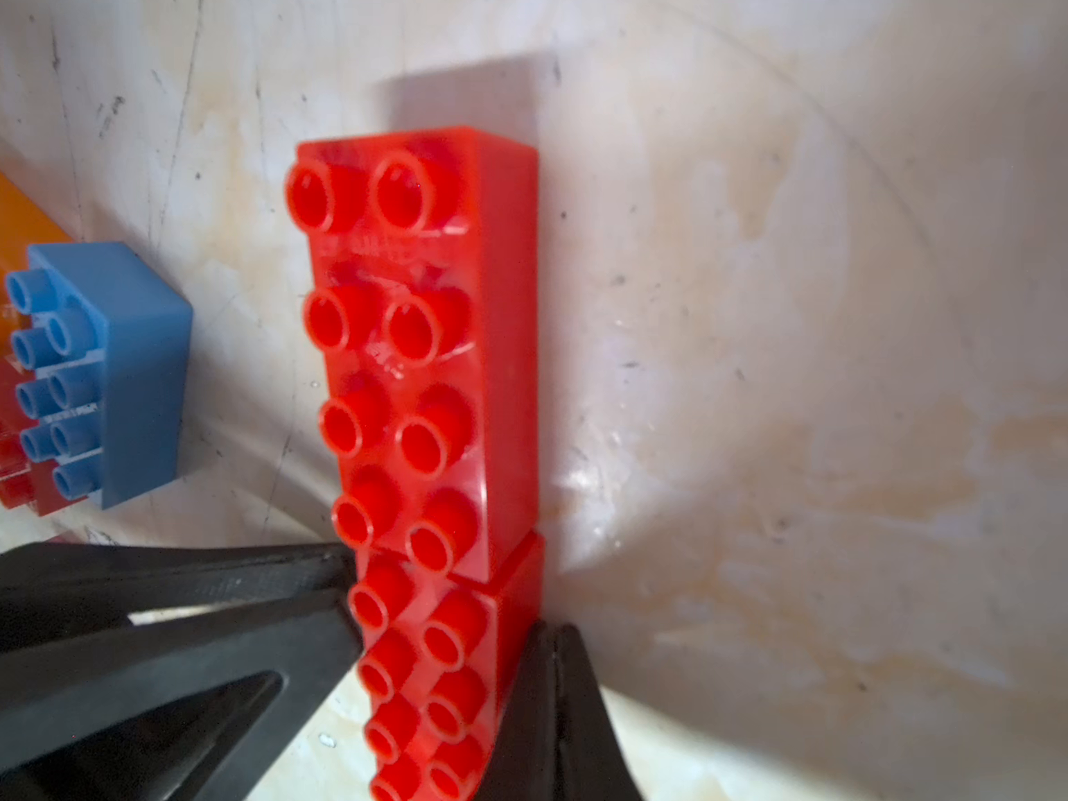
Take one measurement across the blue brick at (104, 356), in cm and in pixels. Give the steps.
Physical size ~ 7.0 cm
Endpoints: (94, 243), (118, 503)
Size in pixels = sqrt((118 - 94)**2 + (503 - 243)**2) = 261 px
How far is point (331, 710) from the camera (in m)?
0.150
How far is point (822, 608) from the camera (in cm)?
7.6
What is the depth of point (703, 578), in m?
0.083
